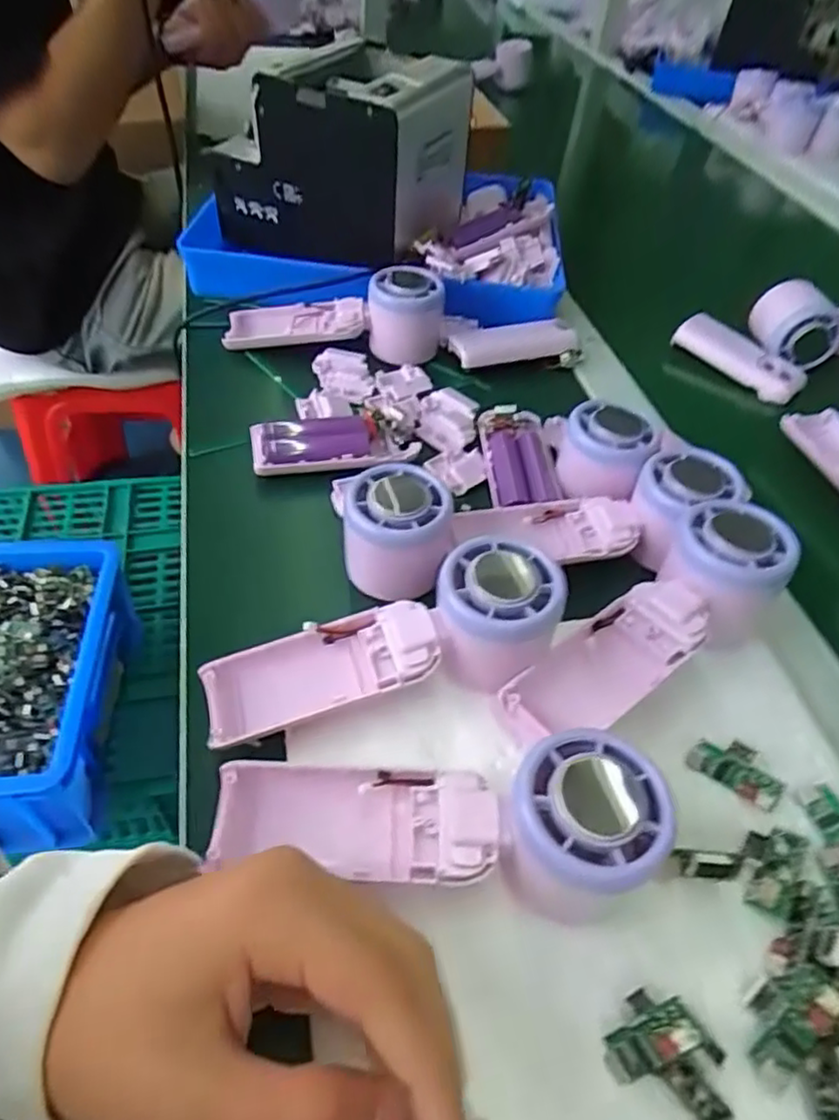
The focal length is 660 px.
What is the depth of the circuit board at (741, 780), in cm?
29.3
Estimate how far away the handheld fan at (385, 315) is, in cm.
51.6
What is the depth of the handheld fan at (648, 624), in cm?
32.4
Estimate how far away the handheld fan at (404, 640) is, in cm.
30.9
